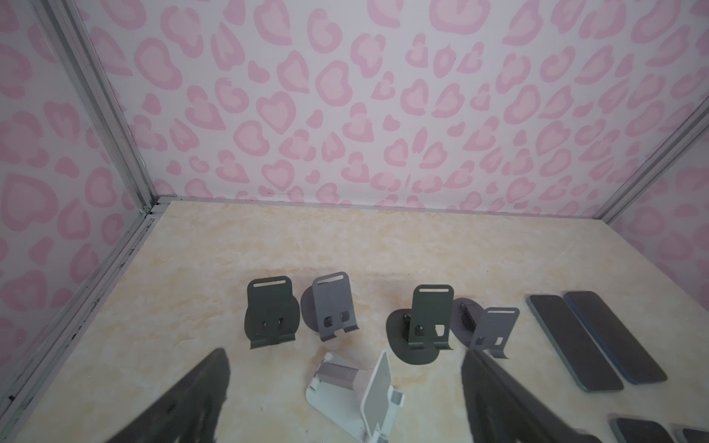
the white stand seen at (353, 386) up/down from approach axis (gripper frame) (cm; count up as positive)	-19
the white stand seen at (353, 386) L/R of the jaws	right
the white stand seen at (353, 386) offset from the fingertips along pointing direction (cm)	11
